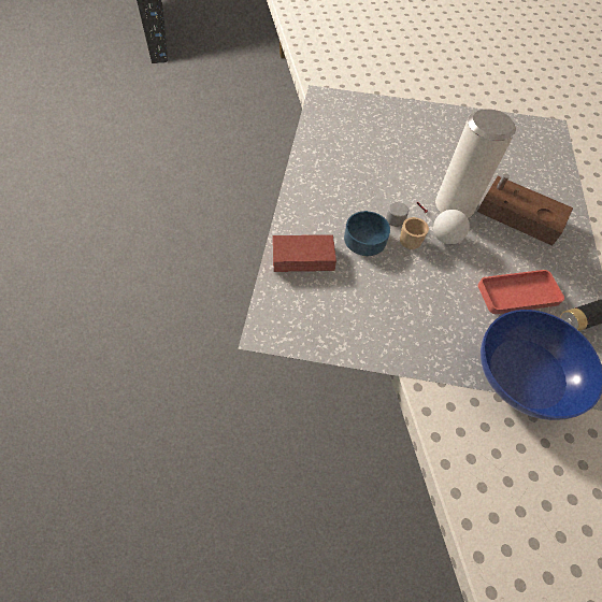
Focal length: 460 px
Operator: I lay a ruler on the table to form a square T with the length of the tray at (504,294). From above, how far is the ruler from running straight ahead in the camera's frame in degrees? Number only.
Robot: 10
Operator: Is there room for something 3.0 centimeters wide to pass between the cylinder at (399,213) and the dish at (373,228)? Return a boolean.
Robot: false
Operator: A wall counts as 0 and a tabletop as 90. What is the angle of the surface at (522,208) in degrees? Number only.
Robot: 90
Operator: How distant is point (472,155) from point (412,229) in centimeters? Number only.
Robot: 11.1
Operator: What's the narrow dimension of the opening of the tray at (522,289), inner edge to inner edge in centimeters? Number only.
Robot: 4.2
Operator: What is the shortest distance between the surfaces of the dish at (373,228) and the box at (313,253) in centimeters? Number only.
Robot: 1.7
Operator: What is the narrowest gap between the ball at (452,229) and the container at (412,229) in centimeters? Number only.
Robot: 1.0
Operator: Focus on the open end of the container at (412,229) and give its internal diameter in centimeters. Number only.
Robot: 2.6
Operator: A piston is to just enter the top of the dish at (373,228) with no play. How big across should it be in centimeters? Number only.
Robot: 5.1
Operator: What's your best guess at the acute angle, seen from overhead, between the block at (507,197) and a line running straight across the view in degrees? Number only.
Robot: 33
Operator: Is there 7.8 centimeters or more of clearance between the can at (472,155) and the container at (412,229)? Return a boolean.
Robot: false
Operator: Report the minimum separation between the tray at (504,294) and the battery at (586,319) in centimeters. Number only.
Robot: 1.4
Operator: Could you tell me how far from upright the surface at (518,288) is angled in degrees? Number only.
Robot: 90
